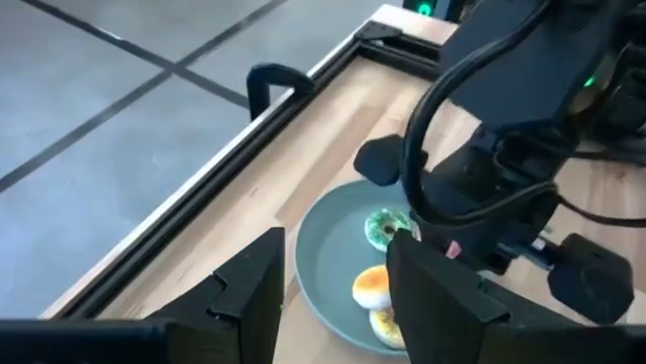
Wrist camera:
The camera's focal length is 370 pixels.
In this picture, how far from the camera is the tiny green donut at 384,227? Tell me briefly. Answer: Close to 15.3 inches.
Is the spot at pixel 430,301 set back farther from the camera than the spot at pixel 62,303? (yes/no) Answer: No
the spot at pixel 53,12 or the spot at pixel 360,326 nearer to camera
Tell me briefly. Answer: The spot at pixel 360,326, I think.
